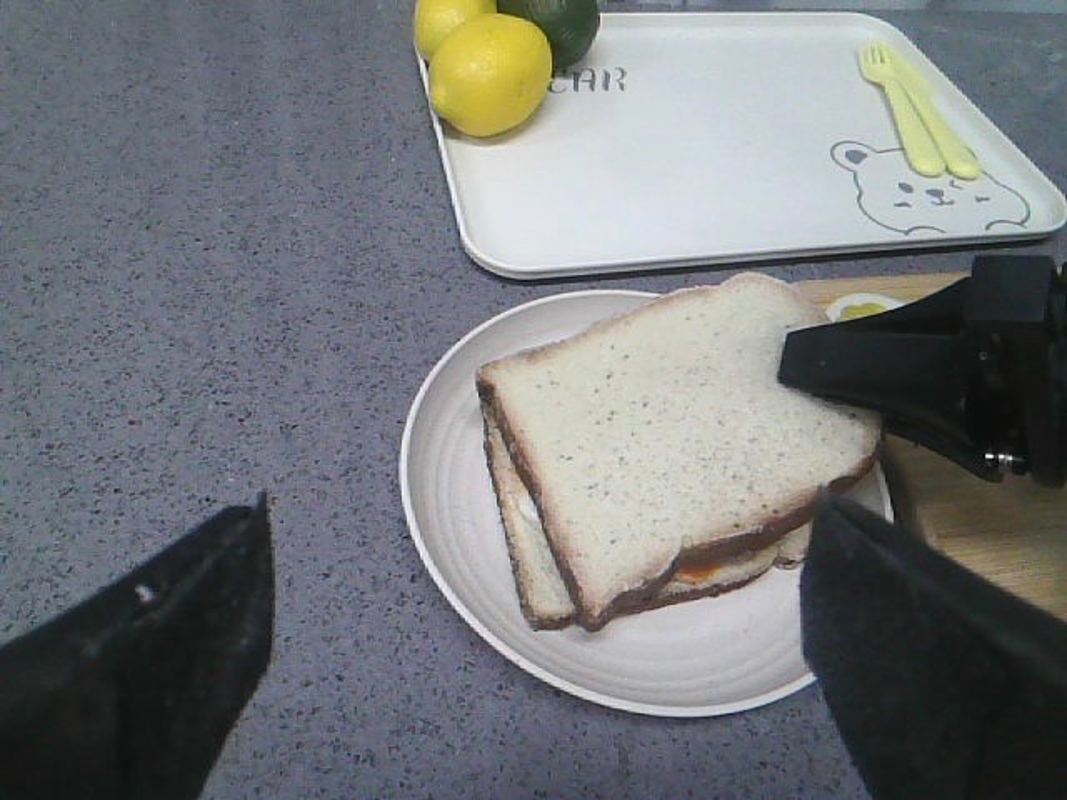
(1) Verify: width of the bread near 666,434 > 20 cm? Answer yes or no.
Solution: No.
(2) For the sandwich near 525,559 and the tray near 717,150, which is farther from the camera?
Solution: The tray.
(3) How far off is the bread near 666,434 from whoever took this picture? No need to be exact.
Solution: 31 cm.
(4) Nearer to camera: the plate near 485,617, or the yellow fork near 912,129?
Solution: The plate.
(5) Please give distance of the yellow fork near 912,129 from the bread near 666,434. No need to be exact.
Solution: 37 cm.
